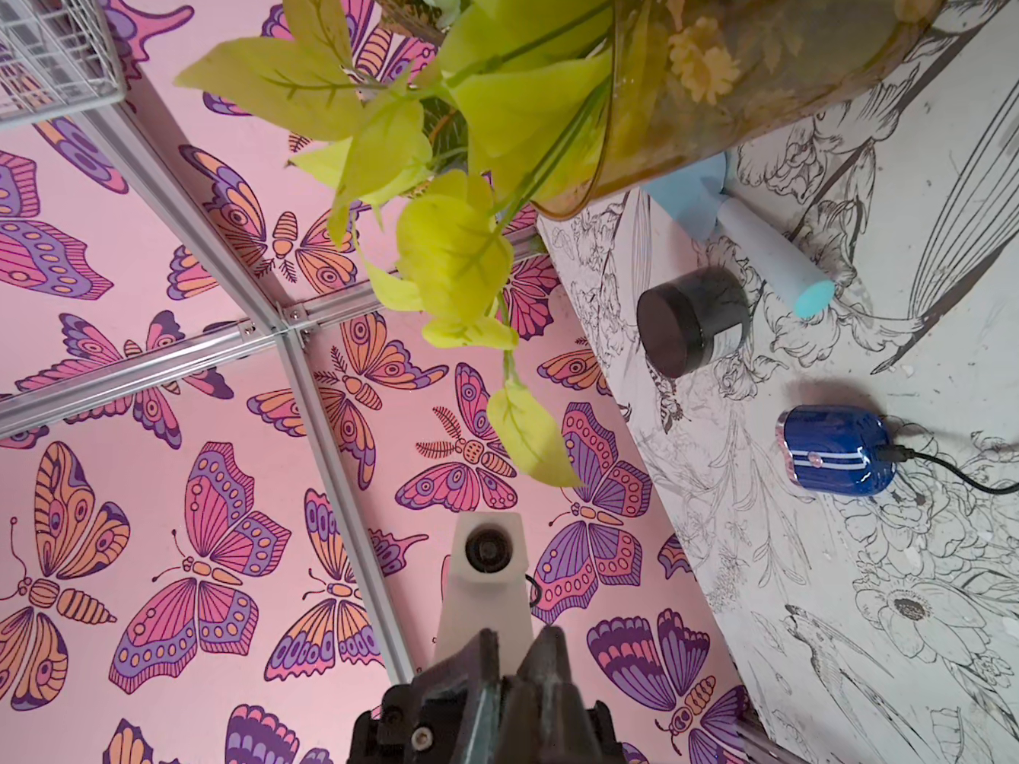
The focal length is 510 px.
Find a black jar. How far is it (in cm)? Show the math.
Pixel: (695, 310)
Opposite edges: (641, 342), (746, 300)
Apparent span = √((746 − 641)² + (342 − 300)²) = 113 px
True span ≈ 8.5 cm
Distance = focal length × true span / apparent span = 510 × 8.5 / 113 = 38.4 cm
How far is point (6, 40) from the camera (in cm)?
32.1
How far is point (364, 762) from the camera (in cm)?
18.7
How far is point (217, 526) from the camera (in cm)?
69.3
